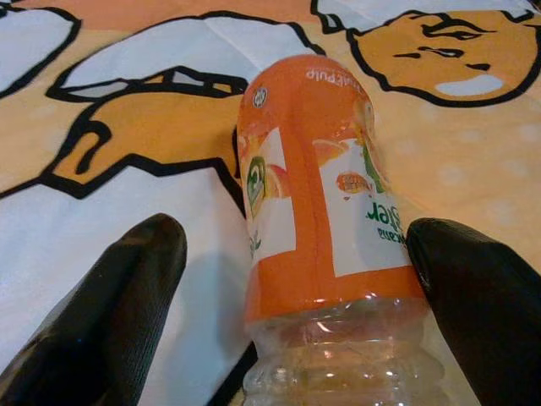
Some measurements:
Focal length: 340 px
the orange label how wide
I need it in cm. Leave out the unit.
4.7
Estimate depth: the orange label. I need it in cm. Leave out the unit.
8.8
